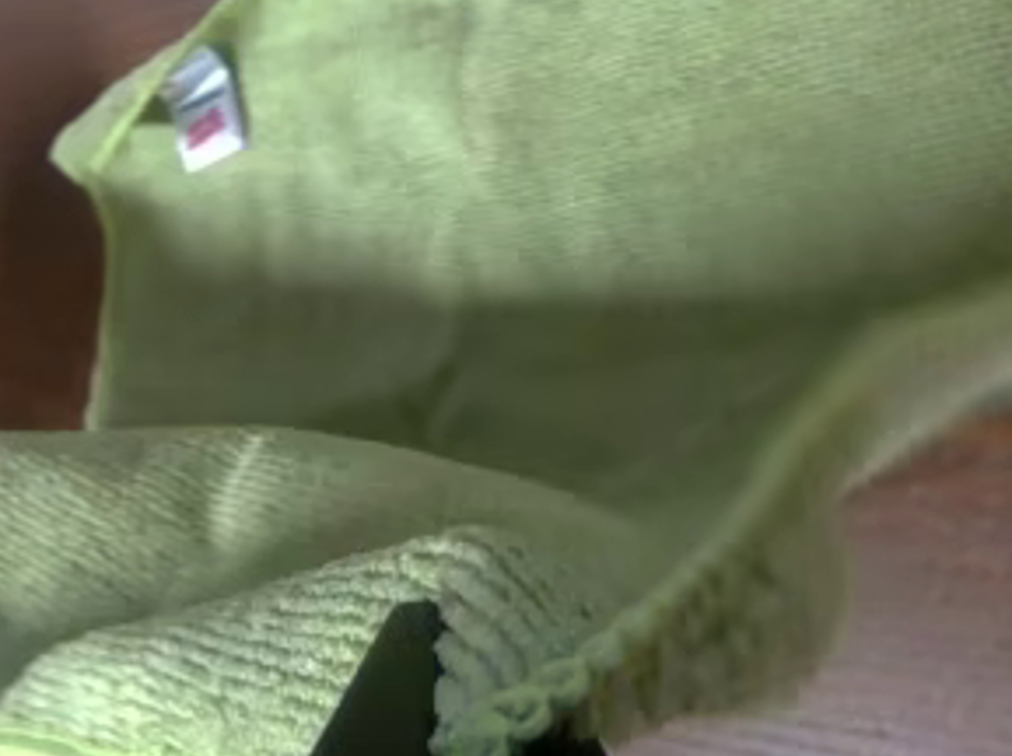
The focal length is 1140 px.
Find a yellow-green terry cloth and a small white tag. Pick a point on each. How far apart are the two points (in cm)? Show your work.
Yellow-green terry cloth: pixel (768, 117), depth ≈ 21.3 cm
Small white tag: pixel (201, 85), depth ≈ 32.3 cm
Offset in the image plane ≈ 13.3 cm
Depth offset = 32.3 - 21.3 = 11.0 cm
Total distance = sqrt(offset in the image plane^2 + depth offset^2) = sqrt(13.3^2 + 11.0^2) = 17.3 cm
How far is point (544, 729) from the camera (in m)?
0.069
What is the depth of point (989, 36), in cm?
19.0
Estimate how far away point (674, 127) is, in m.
0.226
